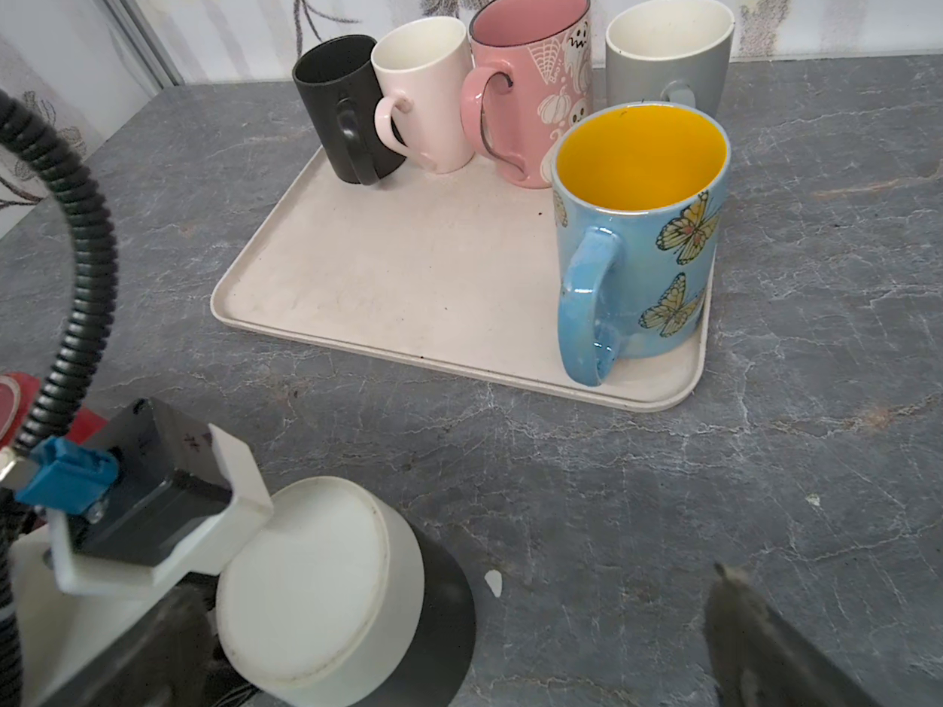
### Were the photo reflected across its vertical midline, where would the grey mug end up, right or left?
left

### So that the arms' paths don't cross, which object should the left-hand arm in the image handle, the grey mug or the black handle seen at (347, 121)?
the black handle

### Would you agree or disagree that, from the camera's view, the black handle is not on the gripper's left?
disagree

